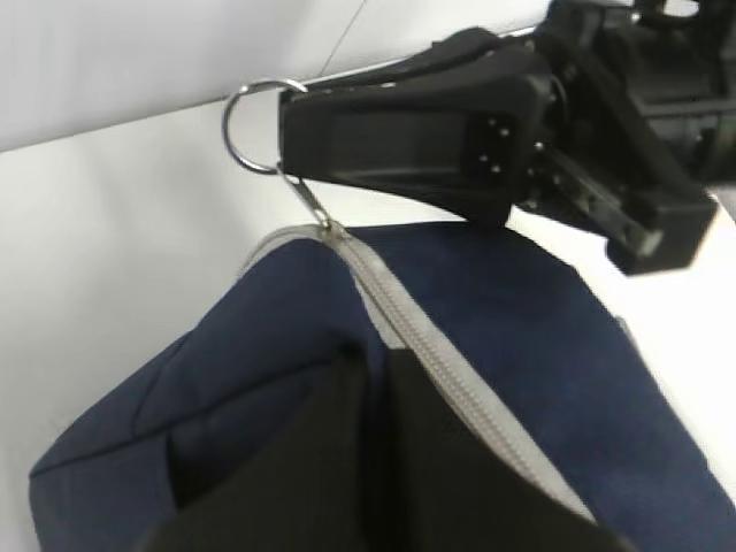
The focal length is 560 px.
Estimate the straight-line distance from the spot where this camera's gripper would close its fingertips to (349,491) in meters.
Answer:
0.053

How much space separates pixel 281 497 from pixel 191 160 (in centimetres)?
31.9

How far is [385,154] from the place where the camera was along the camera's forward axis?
16.3cm

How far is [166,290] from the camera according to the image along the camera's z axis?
1.038 feet

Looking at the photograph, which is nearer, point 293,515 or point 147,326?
point 293,515

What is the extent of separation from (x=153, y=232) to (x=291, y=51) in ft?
0.516

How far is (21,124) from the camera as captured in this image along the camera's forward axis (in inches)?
12.06

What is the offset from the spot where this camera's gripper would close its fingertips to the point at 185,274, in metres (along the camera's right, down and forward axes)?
(-0.107, -0.022, 0.204)

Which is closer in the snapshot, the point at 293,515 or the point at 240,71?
the point at 293,515

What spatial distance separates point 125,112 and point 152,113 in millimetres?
19

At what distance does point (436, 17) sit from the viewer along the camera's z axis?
1.520ft

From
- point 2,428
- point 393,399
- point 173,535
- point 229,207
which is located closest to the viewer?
point 173,535

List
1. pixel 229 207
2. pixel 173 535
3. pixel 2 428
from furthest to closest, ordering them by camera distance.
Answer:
pixel 229 207
pixel 2 428
pixel 173 535

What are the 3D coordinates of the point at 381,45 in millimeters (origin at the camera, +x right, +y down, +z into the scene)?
(10, -168, 452)

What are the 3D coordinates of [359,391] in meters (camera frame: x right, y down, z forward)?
(-0.002, 0.023, 0.097)

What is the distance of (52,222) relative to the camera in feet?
0.995

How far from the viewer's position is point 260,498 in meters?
0.065

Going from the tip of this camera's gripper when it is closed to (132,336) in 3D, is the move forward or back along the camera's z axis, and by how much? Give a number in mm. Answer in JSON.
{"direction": "forward", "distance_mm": 179}

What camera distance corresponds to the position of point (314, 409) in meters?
0.091

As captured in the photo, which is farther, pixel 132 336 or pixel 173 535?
pixel 132 336

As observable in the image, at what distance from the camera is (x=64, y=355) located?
28.2cm

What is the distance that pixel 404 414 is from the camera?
0.294ft

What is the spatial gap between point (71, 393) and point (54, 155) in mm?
134

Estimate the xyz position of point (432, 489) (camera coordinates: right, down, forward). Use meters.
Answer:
(0.008, 0.028, 0.069)

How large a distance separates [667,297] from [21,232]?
505 mm

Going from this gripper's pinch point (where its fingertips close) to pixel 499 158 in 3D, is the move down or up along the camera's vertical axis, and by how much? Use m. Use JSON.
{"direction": "up", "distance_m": 0.061}

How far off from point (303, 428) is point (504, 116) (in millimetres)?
109
